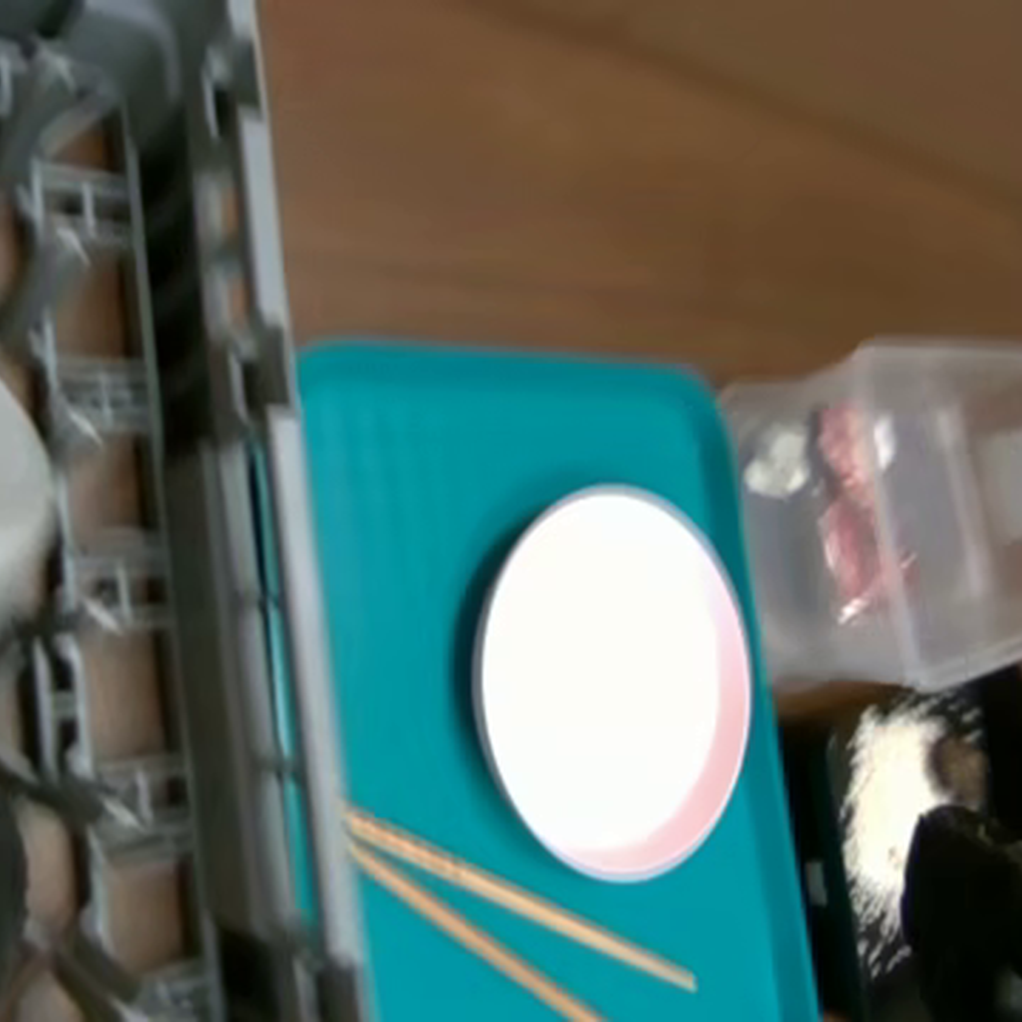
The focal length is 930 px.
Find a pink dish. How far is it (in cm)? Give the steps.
Pixel: (614, 640)
Edge pixels: (614, 486), (614, 878)
Apparent size = 878 − 486 = 392 px
Actual size ≈ 19.1 cm
Distance = focal length × actual size ÷ apparent size = 930 × 19.1 ÷ 392 = 45.3 cm
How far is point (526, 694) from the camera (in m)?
0.434
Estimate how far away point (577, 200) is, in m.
0.521
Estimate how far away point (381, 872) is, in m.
0.381
